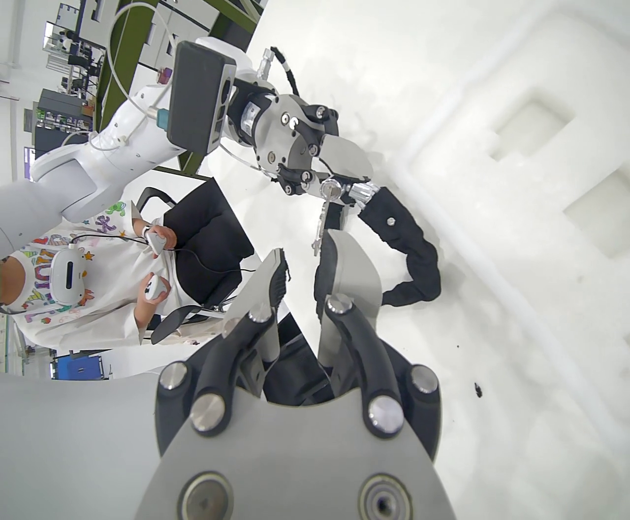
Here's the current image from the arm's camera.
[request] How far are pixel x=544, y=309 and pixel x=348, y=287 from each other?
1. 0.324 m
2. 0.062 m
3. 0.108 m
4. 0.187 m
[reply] 4
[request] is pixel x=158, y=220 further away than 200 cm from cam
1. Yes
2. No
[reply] 2
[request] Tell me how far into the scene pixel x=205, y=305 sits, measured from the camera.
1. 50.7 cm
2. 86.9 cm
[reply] 2
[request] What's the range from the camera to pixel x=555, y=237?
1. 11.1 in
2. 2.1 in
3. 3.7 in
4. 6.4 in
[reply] 4
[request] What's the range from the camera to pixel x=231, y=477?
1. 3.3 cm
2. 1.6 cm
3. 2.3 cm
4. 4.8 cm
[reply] 4
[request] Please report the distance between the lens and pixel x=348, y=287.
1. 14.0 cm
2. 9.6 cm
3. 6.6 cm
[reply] 2
